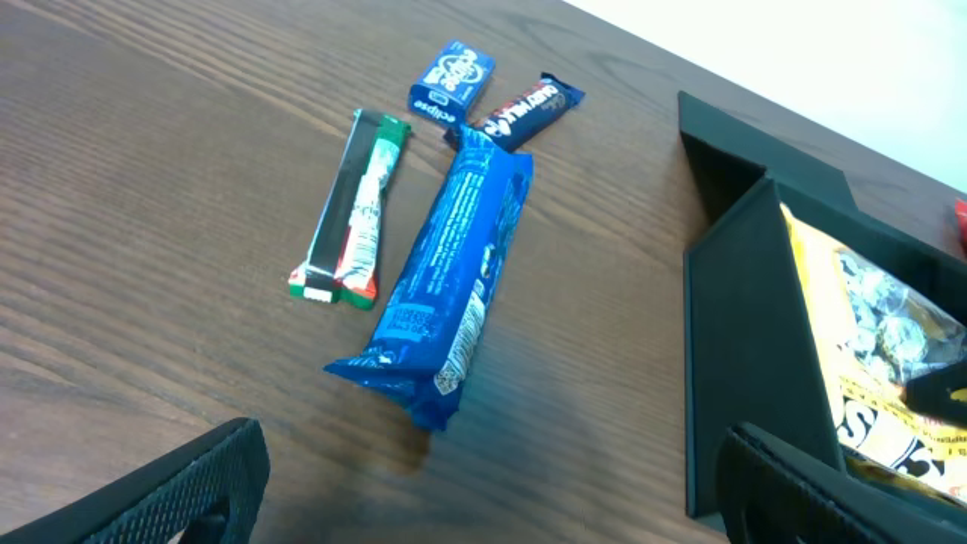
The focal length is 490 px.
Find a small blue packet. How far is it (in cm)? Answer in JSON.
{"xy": [444, 91], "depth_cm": 32.4}
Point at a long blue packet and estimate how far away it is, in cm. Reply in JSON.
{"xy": [411, 364], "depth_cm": 18.6}
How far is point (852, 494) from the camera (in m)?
0.06
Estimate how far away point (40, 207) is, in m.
0.21
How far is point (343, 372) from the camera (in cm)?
19.4
